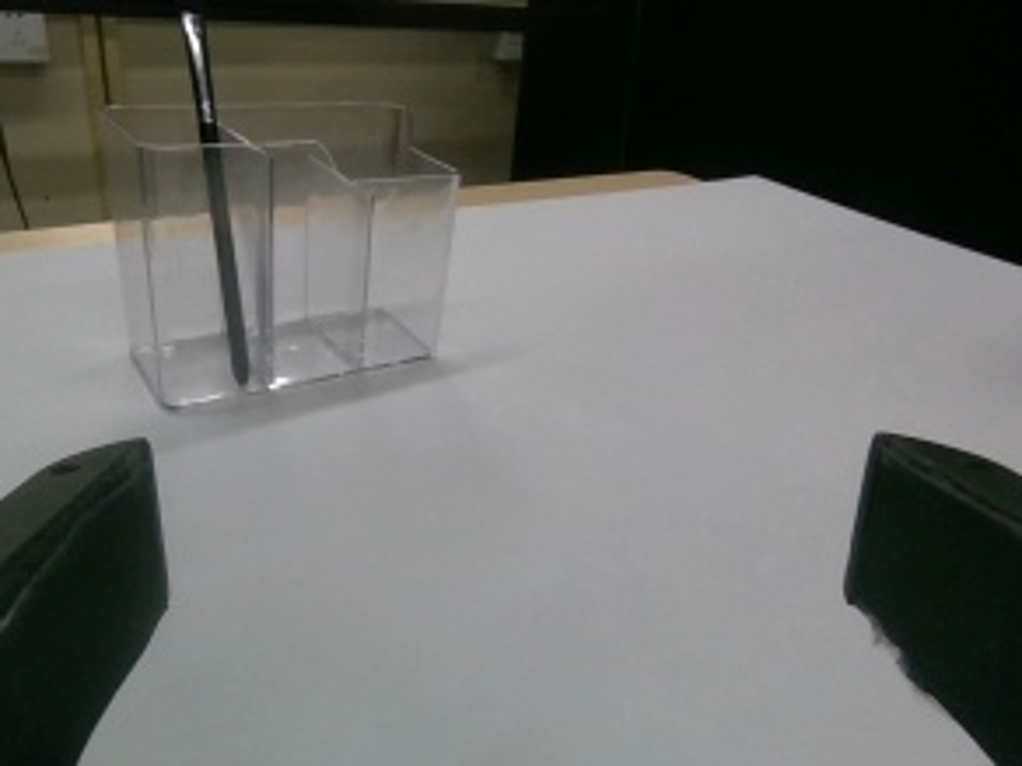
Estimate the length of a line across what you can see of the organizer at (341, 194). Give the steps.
Real span ≈ 11.7 cm
Edges: (280, 107), (285, 386)
Apparent span = √((285 - 280)² + (386 - 107)²) = 279 px
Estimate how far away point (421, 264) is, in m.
0.321
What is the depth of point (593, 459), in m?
0.297
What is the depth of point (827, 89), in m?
1.158
